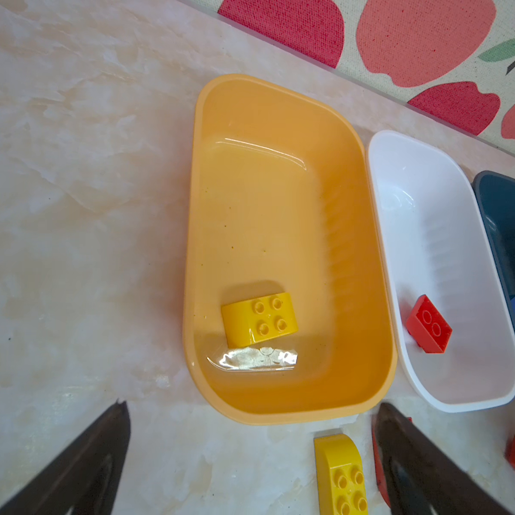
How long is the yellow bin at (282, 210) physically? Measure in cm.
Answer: Somewhere around 24.4 centimeters.
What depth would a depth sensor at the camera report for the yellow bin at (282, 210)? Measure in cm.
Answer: It's about 29.3 centimeters away.
